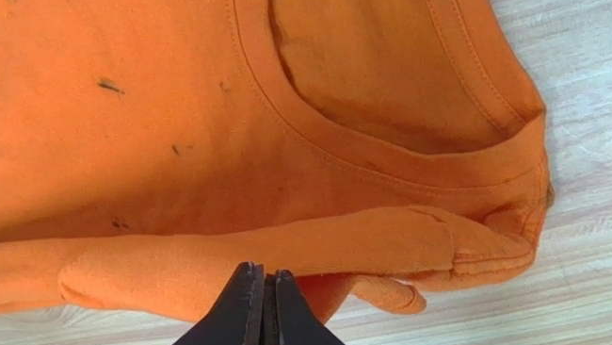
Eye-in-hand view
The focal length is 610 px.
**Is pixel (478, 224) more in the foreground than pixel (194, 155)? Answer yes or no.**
yes

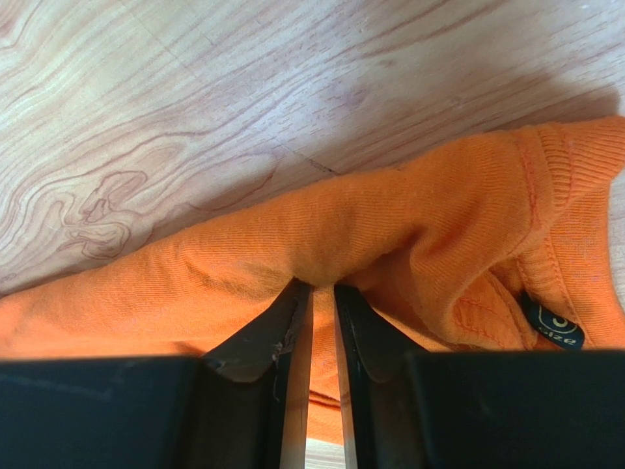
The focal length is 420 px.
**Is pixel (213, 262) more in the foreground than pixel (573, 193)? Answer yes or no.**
no

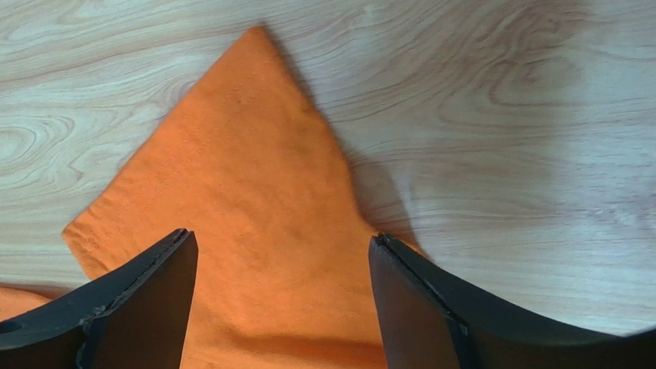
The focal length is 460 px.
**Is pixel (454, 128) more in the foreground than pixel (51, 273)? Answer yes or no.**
yes

